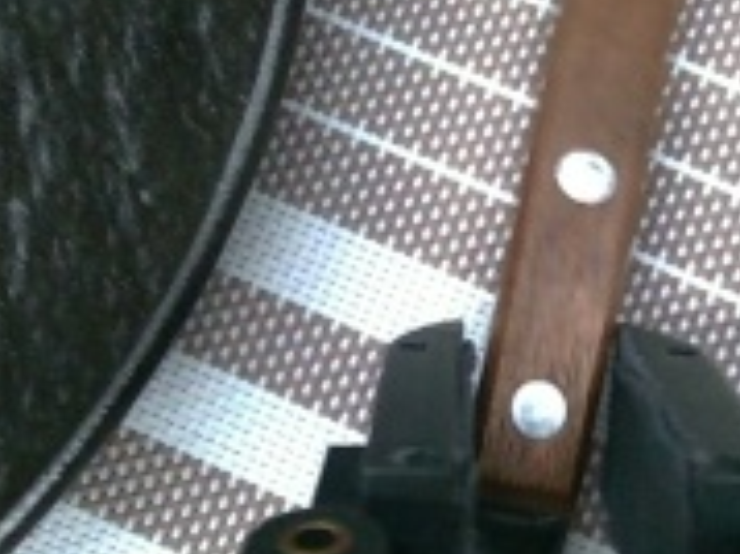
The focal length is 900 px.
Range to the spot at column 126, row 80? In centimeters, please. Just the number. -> 10.5
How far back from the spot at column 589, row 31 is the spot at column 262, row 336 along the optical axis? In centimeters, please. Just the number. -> 2.7
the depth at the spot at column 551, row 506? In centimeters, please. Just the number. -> 8.6
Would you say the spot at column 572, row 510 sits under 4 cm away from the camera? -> no
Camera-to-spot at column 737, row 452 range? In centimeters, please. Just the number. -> 6.8
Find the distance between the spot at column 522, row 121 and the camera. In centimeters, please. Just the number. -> 11.8
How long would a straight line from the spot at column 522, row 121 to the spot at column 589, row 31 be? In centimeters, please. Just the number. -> 2.8
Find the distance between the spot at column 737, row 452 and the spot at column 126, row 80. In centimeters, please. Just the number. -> 7.6
